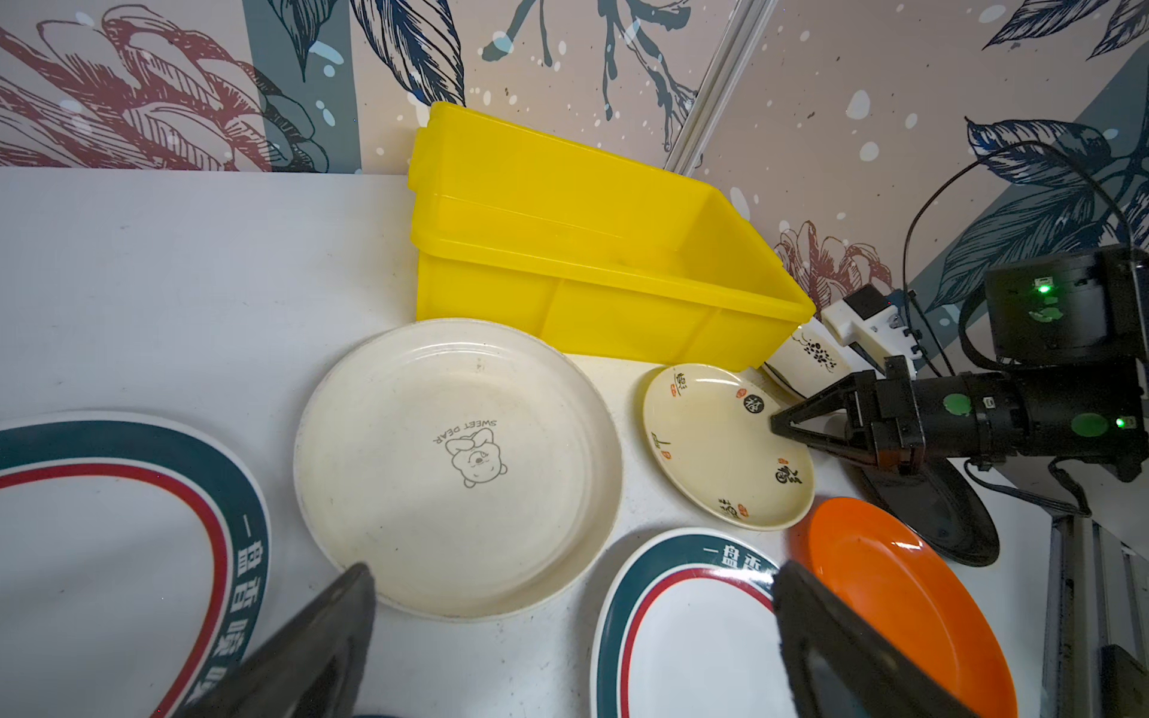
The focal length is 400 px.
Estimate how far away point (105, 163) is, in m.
0.35
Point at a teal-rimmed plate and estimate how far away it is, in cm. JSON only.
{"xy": [688, 644], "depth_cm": 24.2}
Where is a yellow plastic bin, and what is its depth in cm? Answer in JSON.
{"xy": [628, 280], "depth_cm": 32.0}
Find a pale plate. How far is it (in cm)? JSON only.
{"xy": [461, 452], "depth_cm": 27.6}
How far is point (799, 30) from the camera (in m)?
0.60
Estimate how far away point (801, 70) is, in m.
0.61
